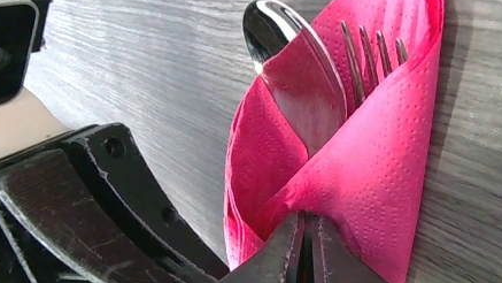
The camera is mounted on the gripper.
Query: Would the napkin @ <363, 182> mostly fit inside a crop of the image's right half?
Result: Yes.
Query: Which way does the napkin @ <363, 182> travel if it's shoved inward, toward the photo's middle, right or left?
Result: Left.
